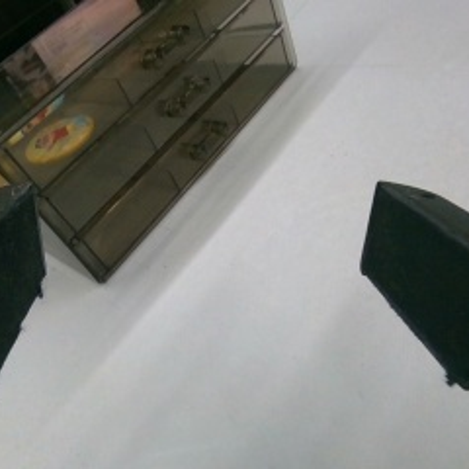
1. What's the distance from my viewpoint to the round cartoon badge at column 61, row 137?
220 millimeters
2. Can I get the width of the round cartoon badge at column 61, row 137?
18 millimeters
